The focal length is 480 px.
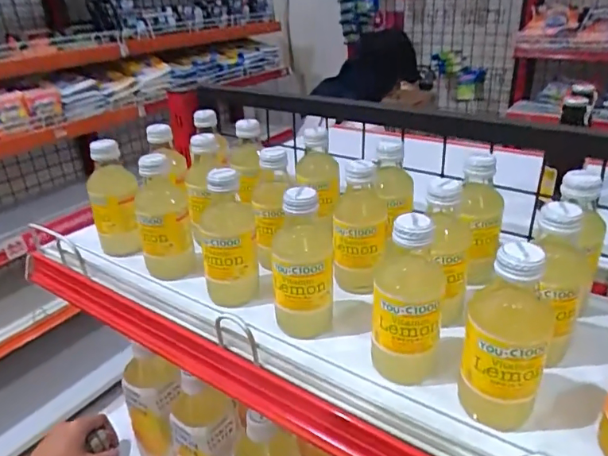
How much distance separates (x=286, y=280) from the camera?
0.392 meters

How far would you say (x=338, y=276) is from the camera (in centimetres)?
47.7

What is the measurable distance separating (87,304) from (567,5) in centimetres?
194.6

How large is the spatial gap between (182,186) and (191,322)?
17.6 cm

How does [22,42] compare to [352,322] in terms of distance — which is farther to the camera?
[22,42]

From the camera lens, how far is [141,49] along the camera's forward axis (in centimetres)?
155.5

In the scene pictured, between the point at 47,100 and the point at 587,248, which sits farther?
the point at 47,100

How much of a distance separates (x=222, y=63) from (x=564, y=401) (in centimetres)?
195.1

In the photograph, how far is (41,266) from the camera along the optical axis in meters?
0.557

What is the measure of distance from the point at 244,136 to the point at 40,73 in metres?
1.130

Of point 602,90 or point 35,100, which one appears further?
point 602,90

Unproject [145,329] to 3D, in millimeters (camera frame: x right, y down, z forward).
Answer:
(-150, 97, 463)

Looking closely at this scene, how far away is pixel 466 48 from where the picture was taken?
6.708 feet

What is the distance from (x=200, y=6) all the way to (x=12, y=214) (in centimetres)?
100.0

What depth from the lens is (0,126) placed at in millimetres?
1306

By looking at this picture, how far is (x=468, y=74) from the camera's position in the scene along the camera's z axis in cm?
195.7

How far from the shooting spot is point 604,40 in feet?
5.169

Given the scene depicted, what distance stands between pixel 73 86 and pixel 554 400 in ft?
5.052

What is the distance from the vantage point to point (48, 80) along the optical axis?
1.416 meters

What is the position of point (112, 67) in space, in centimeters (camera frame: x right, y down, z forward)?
(-60.5, -50.6, 154.3)

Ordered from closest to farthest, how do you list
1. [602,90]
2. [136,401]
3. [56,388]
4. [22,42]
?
[136,401] → [22,42] → [602,90] → [56,388]

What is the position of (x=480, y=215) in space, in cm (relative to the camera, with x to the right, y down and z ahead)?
(16.2, -1.1, 43.8)

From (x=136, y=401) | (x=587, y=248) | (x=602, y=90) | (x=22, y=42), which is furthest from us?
(x=602, y=90)
